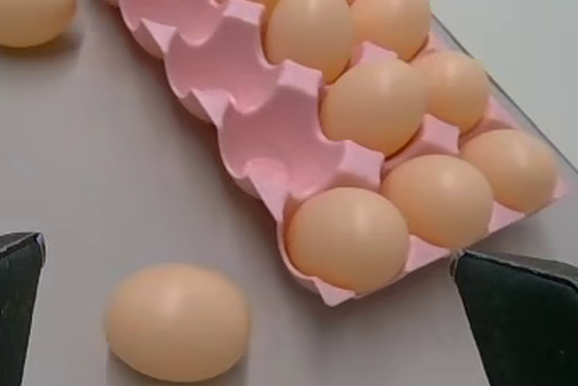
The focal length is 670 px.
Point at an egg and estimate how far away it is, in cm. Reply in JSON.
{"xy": [177, 317], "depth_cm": 20.4}
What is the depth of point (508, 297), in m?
0.086
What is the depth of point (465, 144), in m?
0.288
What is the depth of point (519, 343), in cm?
8.4
